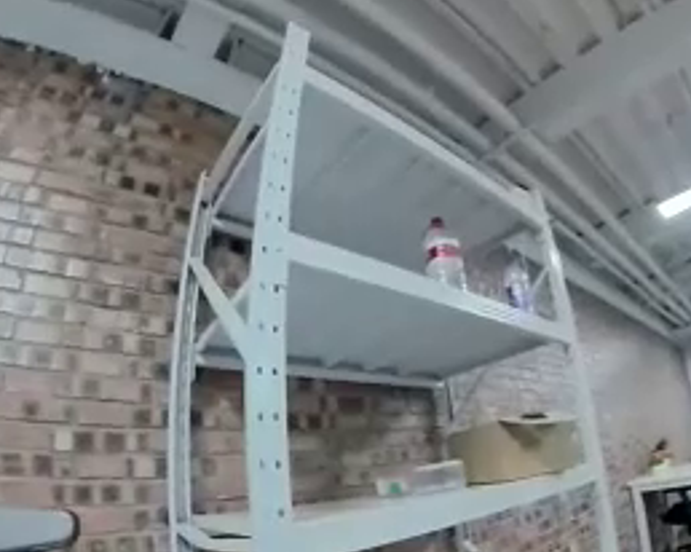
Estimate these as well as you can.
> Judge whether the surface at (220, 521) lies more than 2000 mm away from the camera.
nope
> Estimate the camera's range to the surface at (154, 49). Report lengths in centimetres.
150 cm
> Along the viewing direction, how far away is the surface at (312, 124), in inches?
39 in
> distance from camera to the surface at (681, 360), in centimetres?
435 cm
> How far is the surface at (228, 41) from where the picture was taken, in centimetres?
189 cm
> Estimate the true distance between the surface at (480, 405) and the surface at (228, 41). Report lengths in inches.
81 in
